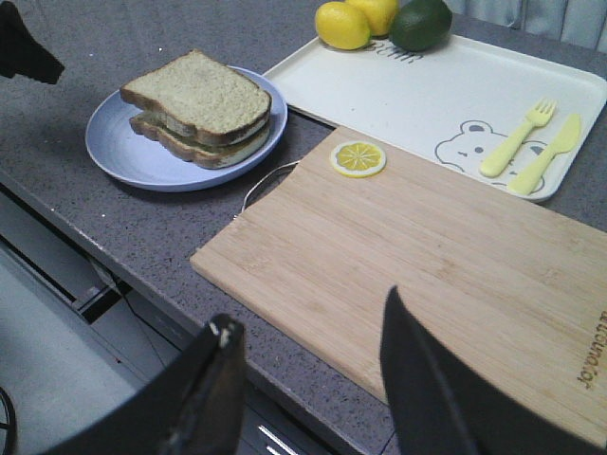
Starting from the centre of the picture, which direction leads toward the cutting board seen at <500, 275>, left or right?
(a) left (b) right
b
Of two statements, 'the cutting board seen at <500, 275> is left of the centre' and 'the cutting board seen at <500, 275> is right of the centre', which is true, the first or the second?
(a) the first (b) the second
b
